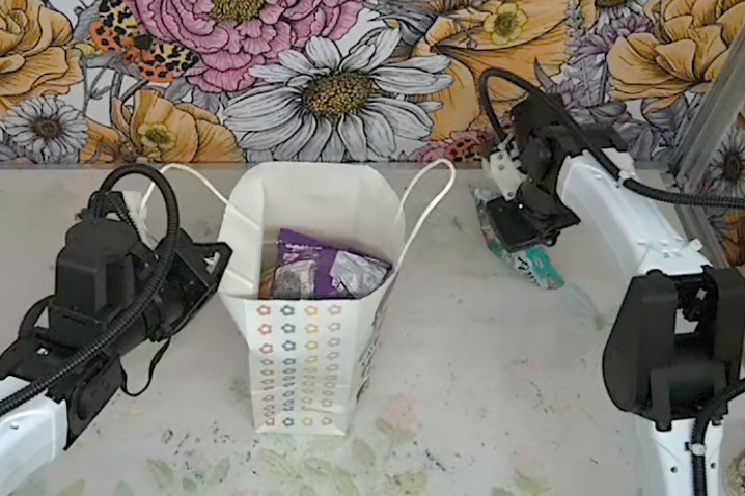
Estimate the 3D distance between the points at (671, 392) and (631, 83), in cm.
65.3
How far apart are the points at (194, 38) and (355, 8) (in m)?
0.23
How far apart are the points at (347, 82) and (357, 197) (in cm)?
30.5
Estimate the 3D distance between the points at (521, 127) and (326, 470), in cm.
45.9
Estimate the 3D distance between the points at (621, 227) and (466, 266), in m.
0.42
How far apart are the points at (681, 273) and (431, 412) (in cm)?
39.8
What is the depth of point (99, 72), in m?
1.14
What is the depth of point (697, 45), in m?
1.11
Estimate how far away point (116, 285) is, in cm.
63.7
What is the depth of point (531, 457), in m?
0.95
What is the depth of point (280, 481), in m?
0.92
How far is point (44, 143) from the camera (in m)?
1.25
